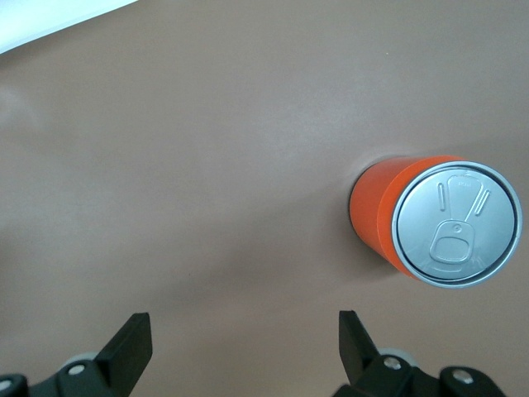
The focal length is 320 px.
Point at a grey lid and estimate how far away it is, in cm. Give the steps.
Position in the image: (456, 225)
Edges: (410, 270), (503, 177)
Size in pixels = √((503 - 410)² + (270 - 177)²) = 132 px
Actual size ≈ 16.1 cm
Depth = focal length · actual size / size in pixels = 320 · 16.1 / 132 = 39.0 cm
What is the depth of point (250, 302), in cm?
64.2
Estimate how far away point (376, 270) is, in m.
0.627
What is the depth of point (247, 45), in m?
0.582
